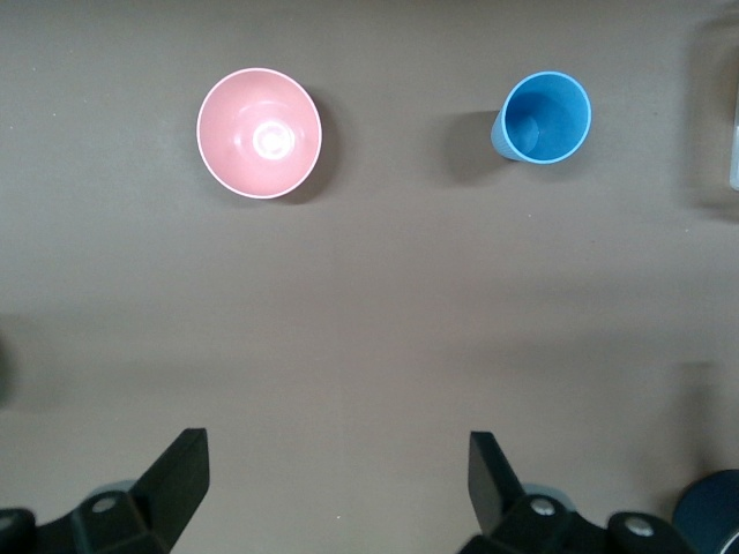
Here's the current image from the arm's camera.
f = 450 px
the pink bowl at pixel (x=260, y=135) width estimate ... 13.5cm
